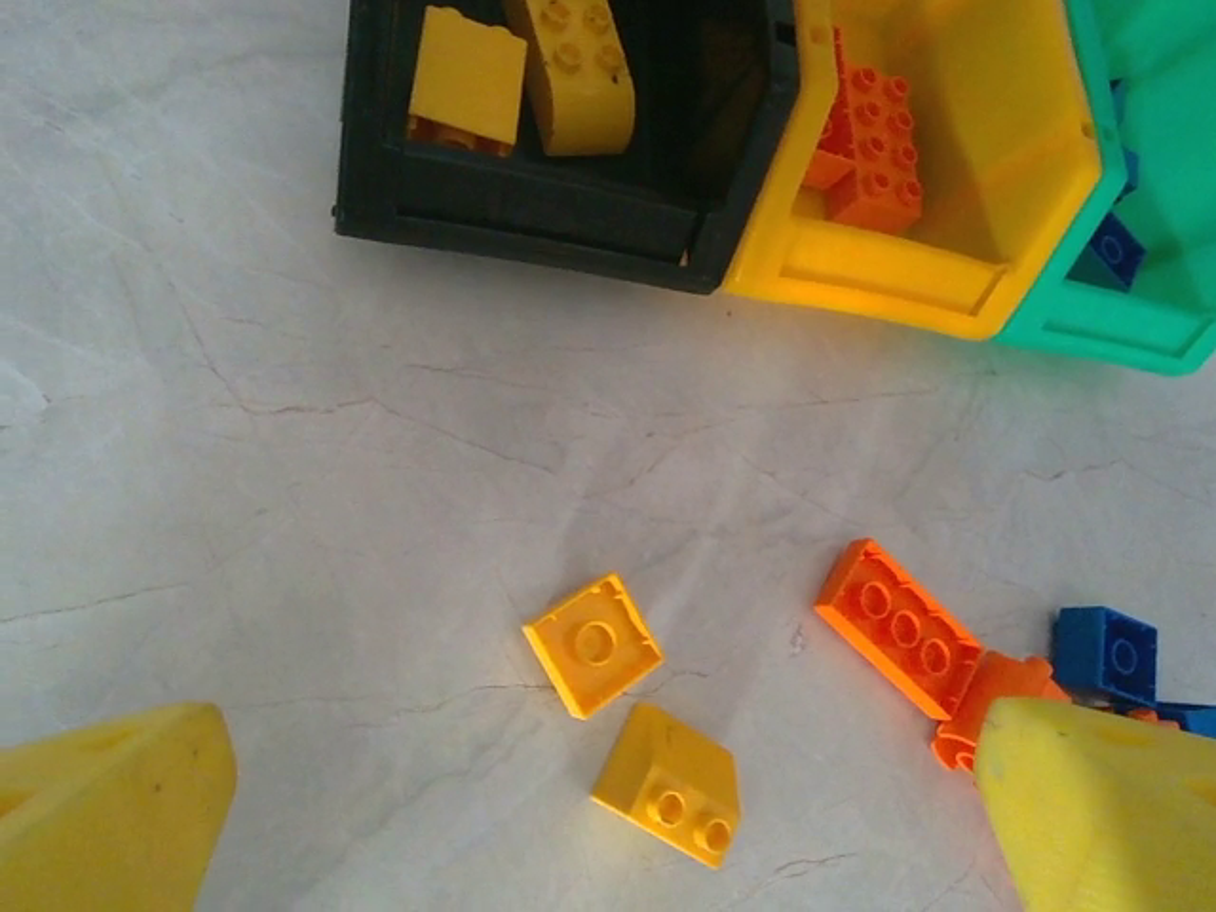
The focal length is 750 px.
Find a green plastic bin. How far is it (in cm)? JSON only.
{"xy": [1154, 46], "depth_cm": 34.5}
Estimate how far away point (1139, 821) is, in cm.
6.7
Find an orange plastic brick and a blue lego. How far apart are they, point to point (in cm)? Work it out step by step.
Orange plastic brick: at (871, 603), depth ≈ 26.5 cm
Blue lego: at (1104, 650), depth ≈ 28.6 cm
Offset across the image ≈ 10.1 cm
Depth offset = 28.6 − 26.5 = 2.1 cm
Straight-line distance = √(offset across the image² + depth offset²) = √(10.1² + 2.1²) = 10.3 cm
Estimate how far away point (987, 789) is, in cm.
9.3
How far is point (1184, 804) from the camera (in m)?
0.064
